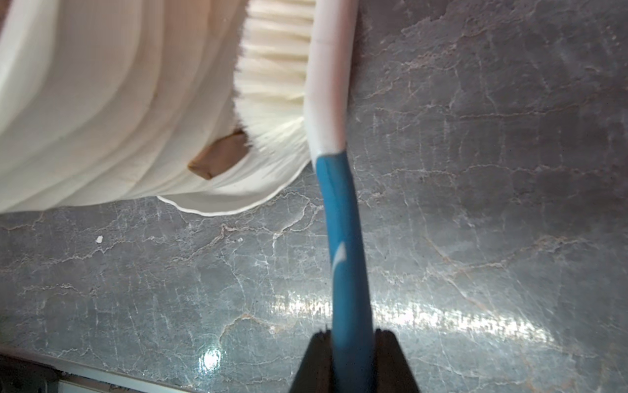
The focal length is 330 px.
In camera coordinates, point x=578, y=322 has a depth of 18.0 cm.
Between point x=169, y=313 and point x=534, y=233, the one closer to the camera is point x=534, y=233.
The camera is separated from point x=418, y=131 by 21.2 cm.
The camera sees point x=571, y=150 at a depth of 17.5 cm.
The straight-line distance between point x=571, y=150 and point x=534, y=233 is 5.0 cm.
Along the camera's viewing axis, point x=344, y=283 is 7.6 cm out.
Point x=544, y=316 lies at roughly 18.7 cm from the camera.
